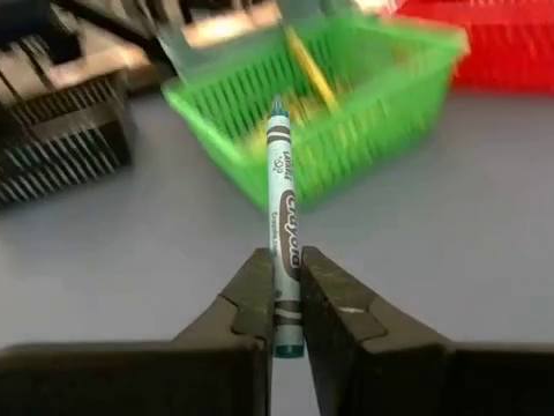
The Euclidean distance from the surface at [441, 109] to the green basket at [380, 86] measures 8.9 centimetres.
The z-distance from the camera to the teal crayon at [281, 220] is 11.3 centimetres.
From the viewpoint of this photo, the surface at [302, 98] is 29.6 centimetres away.
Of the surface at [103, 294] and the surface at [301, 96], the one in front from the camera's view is the surface at [103, 294].
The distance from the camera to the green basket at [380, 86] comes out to 19.6 centimetres.
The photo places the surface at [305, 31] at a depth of 27.8 centimetres.
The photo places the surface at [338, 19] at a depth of 28.7 centimetres.
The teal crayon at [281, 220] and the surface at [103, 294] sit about 14.0 centimetres from each other.
